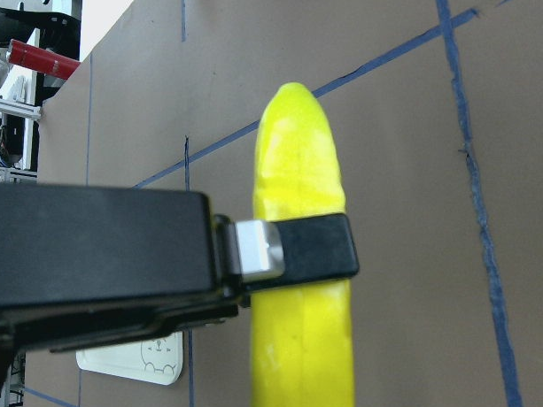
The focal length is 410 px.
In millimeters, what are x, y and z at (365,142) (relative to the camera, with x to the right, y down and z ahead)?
(89, -59, 389)

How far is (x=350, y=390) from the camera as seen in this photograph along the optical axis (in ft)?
0.375

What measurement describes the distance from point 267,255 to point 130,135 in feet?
2.393

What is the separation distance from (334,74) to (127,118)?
49.9cm

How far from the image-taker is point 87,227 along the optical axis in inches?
3.07

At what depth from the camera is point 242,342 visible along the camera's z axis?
1.585ft

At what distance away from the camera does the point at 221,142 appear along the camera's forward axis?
558mm

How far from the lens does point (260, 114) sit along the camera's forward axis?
50.5cm

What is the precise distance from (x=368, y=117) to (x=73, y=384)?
0.801 m

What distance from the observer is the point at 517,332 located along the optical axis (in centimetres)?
28.1

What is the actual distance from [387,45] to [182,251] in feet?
1.181

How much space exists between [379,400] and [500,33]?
31.3cm

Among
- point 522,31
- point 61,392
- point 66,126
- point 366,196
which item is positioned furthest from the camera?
point 66,126

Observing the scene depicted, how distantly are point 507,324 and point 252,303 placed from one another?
24.3 cm

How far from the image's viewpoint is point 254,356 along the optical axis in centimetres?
12.0

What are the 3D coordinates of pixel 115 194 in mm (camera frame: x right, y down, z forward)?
(-32, -2, 83)

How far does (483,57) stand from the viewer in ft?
1.042

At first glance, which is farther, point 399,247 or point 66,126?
point 66,126

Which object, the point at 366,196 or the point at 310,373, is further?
the point at 366,196

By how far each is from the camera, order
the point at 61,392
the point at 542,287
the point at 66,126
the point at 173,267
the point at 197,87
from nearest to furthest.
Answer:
the point at 173,267 < the point at 542,287 < the point at 197,87 < the point at 61,392 < the point at 66,126

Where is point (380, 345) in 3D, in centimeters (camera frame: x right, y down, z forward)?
(9.5, 12.4, 35.5)

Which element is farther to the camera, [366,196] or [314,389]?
[366,196]

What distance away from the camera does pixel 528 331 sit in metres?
0.277
